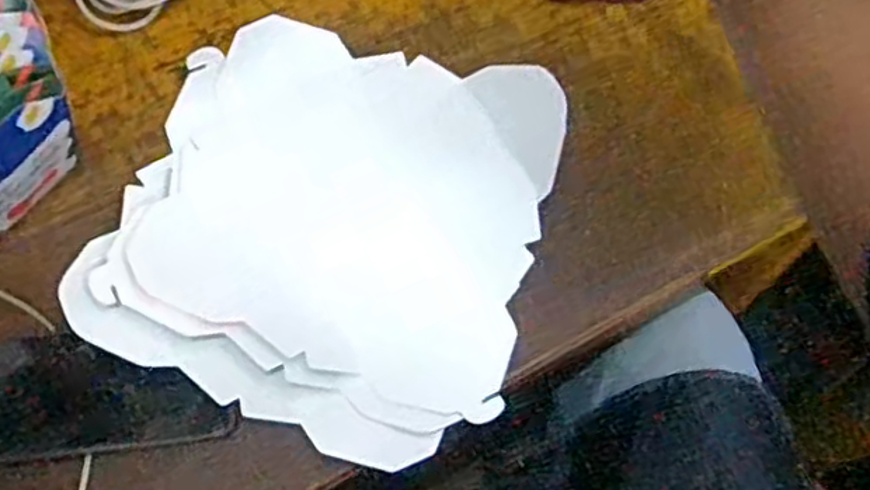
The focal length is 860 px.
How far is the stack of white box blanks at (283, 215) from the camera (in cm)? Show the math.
Edges: (59, 282), (503, 387)
True size ≈ 29.3 cm
Apparent size = √((503 - 59)² + (387 - 282)²) = 456 px
Depth = focal length · true size / apparent size = 860 · 29.3 / 456 = 55.3 cm
